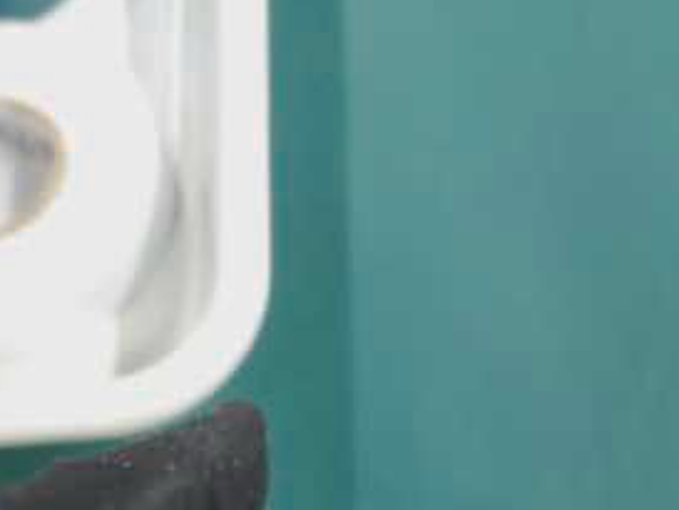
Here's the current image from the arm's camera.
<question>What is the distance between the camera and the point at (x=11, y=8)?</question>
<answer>Approximately 0.400 metres.</answer>
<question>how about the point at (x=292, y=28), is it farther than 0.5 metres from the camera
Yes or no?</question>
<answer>No.</answer>
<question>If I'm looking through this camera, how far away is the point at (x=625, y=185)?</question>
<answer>Looks like 0.369 metres.</answer>
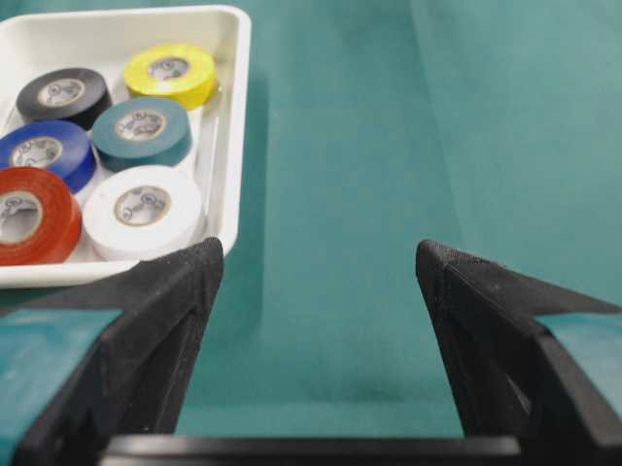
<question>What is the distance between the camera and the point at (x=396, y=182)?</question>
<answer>Approximately 0.449 metres.</answer>
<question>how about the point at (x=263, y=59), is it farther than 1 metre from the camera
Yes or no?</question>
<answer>No.</answer>
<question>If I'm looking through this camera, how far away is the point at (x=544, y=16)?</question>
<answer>Looks like 0.593 metres.</answer>
